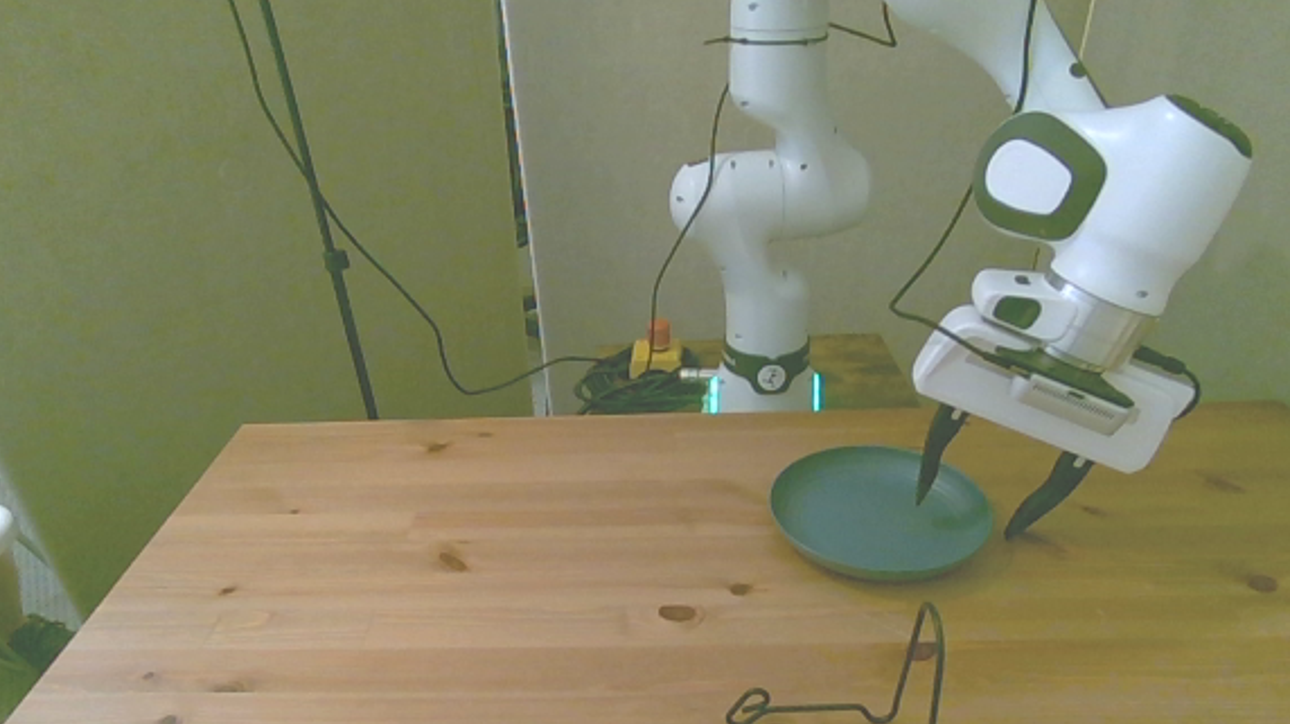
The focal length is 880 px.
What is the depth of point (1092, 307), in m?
0.630
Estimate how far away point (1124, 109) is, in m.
0.616
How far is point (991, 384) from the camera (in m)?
0.698
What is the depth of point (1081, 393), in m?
0.686
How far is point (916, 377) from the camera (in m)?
0.711
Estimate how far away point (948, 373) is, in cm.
70.2
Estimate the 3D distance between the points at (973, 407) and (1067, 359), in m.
0.078
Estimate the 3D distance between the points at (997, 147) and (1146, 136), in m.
0.101
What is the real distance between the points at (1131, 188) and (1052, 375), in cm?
14.6
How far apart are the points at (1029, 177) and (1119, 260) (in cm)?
8.9
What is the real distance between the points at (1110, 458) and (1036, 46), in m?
0.354
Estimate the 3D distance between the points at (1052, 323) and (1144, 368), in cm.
9.6
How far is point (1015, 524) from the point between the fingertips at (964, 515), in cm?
4.3
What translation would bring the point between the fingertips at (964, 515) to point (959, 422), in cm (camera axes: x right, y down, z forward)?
-2.2, -7.8, -5.0
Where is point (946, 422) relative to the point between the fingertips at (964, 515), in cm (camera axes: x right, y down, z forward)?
-3.2, -7.9, -4.7
